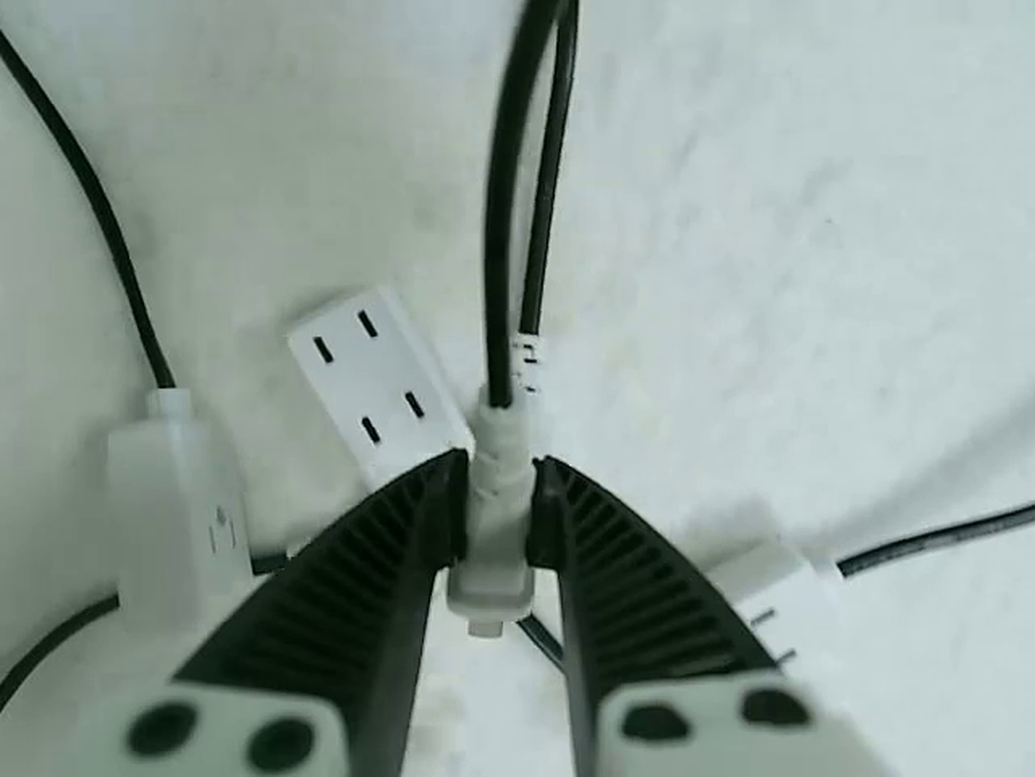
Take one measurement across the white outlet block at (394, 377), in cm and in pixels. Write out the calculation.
Physical size ≈ 3.2 cm
Edges: (328, 416), (430, 357)
Size in the image = √((430 − 328)² + (416 − 357)²) = 118 px
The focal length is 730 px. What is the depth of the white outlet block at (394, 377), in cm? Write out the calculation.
Distance = focal length × physical size ÷ size in the image = 730 × 3.2 ÷ 118 = 19.8 cm
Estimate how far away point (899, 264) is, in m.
0.201
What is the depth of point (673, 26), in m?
0.194
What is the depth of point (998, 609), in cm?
20.8
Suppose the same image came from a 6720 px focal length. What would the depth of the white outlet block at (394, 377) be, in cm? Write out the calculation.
Distance = focal length × physical size ÷ size in the image = 6720 × 3.2 ÷ 118 = 182.2 cm
